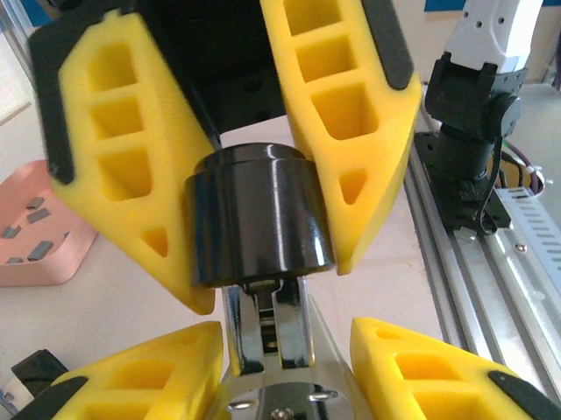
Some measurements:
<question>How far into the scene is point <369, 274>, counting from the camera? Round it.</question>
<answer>Roughly 34 centimeters.</answer>
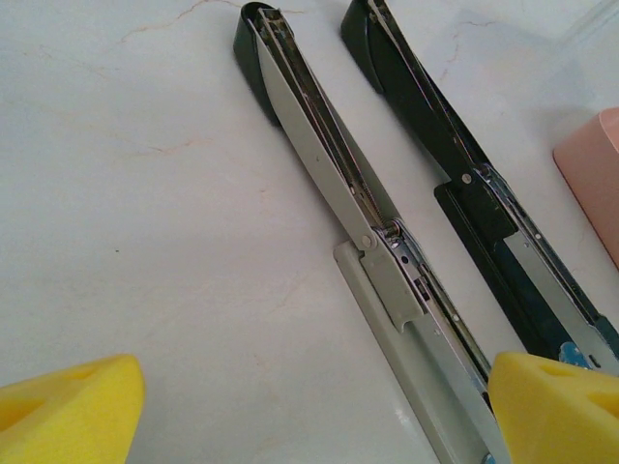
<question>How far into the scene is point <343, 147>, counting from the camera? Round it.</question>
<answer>Roughly 19 centimeters.</answer>
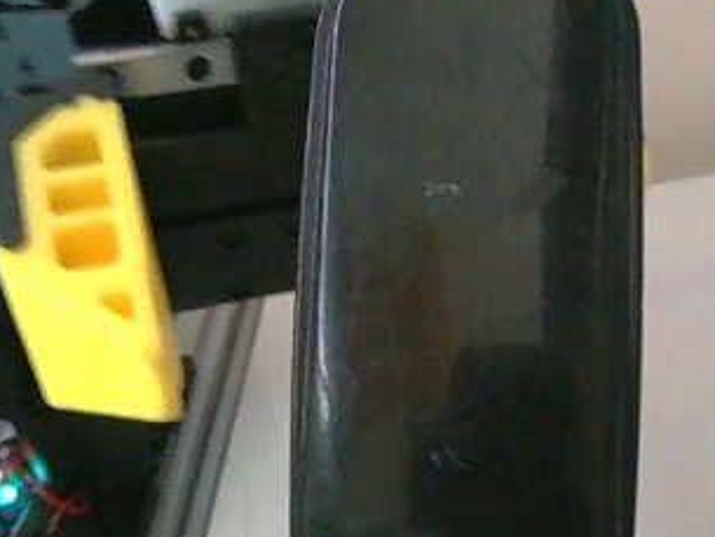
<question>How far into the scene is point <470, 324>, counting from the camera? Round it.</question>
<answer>Roughly 7 centimeters.</answer>
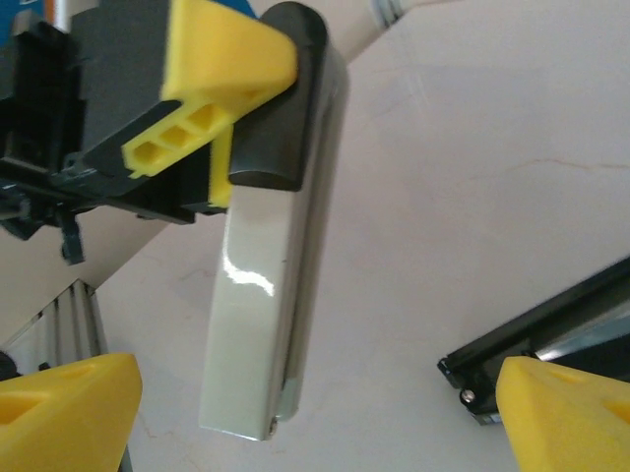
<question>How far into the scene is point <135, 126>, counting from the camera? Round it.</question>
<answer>Roughly 11 centimeters.</answer>
